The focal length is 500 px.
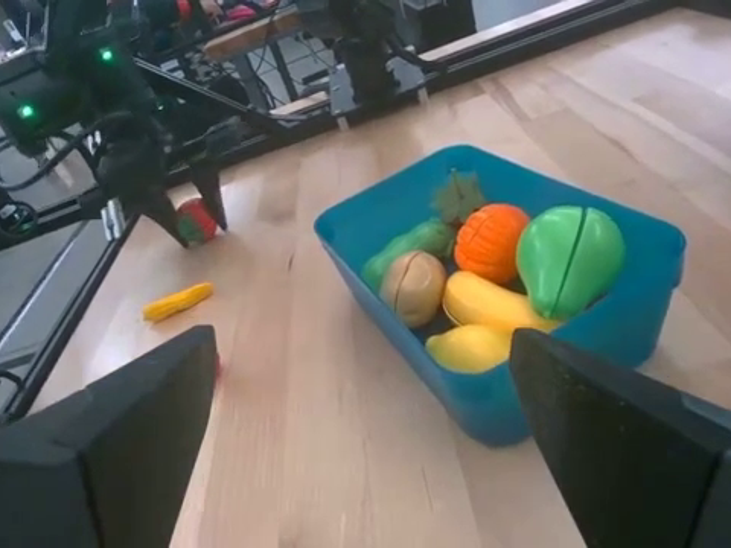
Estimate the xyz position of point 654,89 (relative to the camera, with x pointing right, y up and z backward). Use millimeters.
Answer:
(271, 175, -490)

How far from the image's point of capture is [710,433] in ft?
0.22

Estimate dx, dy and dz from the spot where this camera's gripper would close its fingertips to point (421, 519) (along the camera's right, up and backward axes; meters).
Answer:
(0.024, -0.097, -0.126)

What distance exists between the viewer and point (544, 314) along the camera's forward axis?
253 millimetres

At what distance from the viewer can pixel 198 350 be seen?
0.285 feet

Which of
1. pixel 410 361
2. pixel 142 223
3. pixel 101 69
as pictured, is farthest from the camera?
pixel 142 223

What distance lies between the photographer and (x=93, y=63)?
40.0cm

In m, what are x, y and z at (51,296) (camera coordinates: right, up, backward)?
(-1.842, -0.130, -2.757)

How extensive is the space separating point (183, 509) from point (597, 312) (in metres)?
0.24

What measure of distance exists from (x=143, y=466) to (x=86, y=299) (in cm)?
53.7

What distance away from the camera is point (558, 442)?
9.4 centimetres

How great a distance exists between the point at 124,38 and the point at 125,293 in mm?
248

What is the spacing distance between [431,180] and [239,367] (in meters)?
0.20

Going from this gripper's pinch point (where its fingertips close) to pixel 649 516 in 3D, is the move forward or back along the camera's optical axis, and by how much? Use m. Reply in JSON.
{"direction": "back", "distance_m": 0.037}

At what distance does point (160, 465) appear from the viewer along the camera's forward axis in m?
0.07

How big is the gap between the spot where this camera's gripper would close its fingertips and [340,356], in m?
0.23

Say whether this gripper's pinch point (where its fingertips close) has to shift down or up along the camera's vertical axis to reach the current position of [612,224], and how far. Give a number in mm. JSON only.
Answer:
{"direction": "up", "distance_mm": 42}

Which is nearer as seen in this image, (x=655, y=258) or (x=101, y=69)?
(x=655, y=258)

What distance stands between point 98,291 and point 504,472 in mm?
472

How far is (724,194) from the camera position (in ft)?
1.14

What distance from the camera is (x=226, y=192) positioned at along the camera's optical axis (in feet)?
2.08

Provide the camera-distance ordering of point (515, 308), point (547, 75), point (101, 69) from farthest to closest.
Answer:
1. point (547, 75)
2. point (101, 69)
3. point (515, 308)

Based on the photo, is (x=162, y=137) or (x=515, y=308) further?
(x=162, y=137)

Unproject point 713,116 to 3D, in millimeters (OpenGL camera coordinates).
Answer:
(279, 127, -422)

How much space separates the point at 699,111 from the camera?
1.427 feet

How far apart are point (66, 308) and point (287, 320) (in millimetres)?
294

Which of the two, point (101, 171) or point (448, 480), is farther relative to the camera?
point (101, 171)
